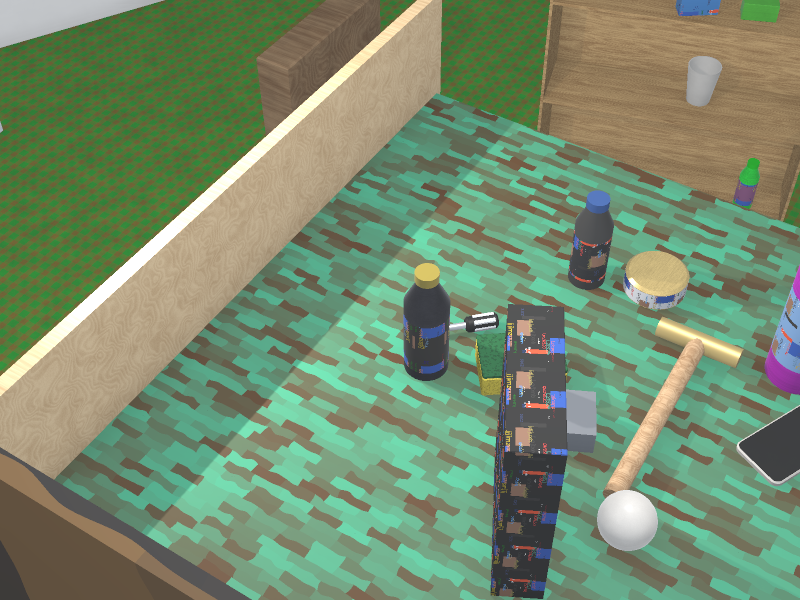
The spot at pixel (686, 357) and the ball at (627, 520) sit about 0.29 meters from each other.
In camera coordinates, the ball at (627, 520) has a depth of 1.24 meters.
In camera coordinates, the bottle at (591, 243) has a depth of 1.49 meters.
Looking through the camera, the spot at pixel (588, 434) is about 1.35 meters away.
